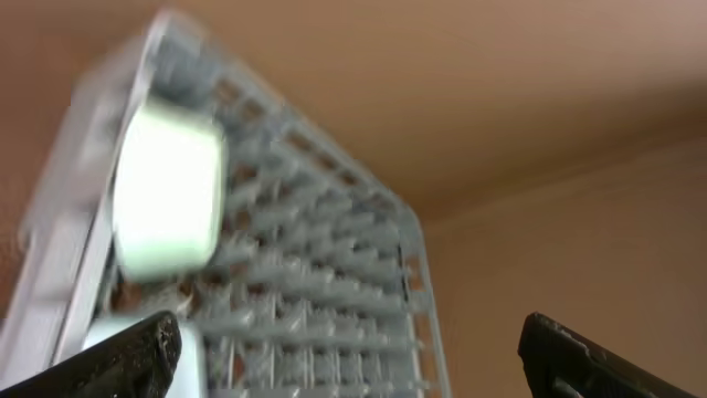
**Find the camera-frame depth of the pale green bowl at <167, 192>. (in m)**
0.206

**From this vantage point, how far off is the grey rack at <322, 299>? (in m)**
0.447

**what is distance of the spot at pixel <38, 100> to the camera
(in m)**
0.271

